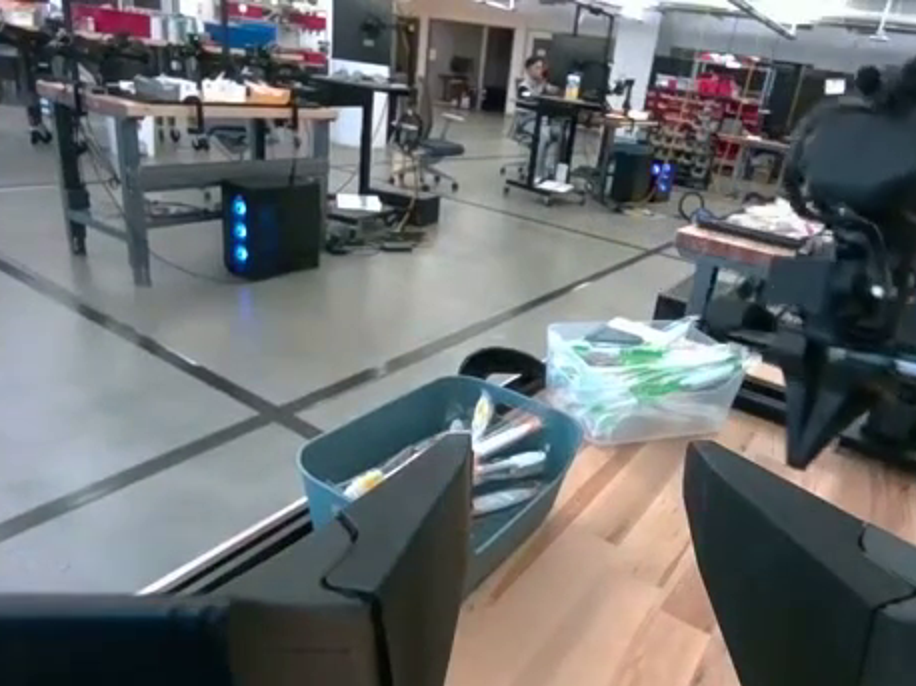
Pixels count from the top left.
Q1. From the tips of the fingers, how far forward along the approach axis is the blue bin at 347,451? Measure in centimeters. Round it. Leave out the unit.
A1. 33

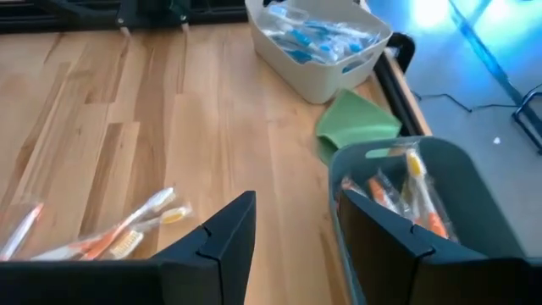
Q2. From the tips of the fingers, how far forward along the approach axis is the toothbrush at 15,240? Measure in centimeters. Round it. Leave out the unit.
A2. 14

